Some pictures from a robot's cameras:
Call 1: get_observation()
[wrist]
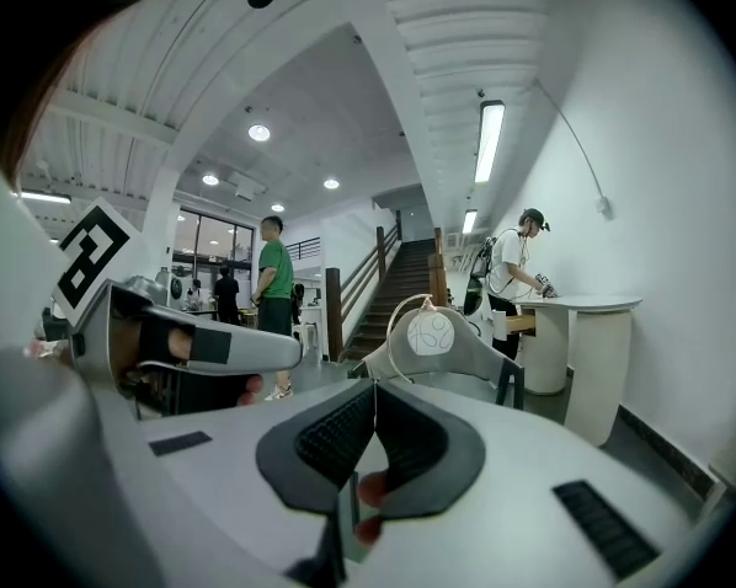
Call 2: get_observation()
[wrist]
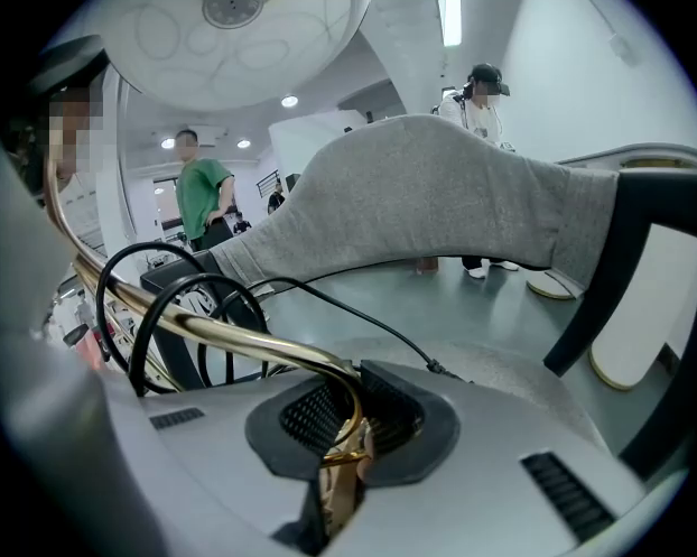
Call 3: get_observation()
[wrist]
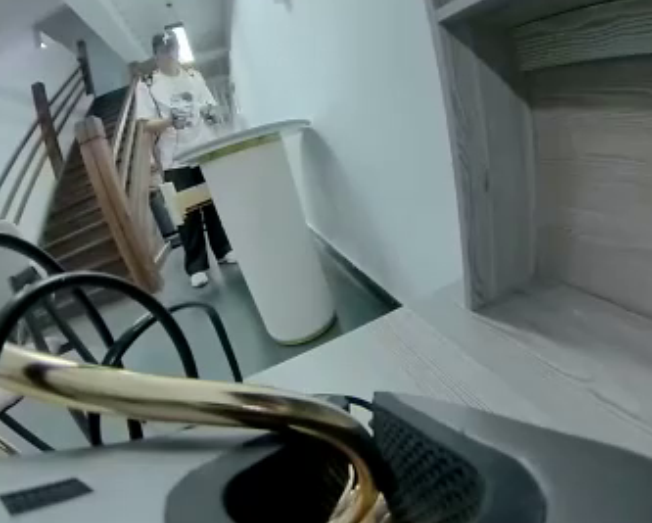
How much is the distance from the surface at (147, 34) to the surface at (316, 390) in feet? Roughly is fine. 14ft
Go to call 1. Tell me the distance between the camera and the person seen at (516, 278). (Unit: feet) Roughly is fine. 4ft
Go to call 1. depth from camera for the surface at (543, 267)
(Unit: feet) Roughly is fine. 5ft
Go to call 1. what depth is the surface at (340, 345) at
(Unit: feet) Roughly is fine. 8ft
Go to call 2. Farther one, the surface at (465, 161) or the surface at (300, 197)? The surface at (300, 197)
